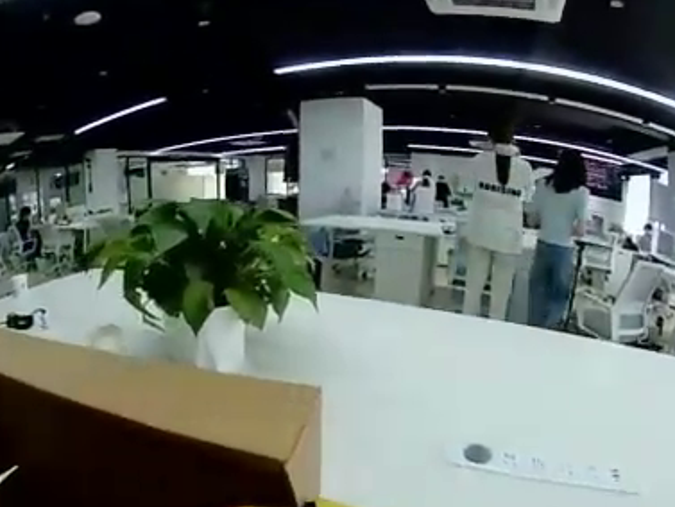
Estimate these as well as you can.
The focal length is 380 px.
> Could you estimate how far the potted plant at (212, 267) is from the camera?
The depth is 54.5 cm.
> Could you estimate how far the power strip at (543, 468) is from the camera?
The depth is 37.5 cm.
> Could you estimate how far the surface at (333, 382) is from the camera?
The depth is 59.9 cm.
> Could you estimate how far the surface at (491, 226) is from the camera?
The depth is 245.9 cm.
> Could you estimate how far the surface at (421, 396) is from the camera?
The depth is 55.8 cm.
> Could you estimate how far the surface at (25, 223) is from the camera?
The depth is 423.2 cm.
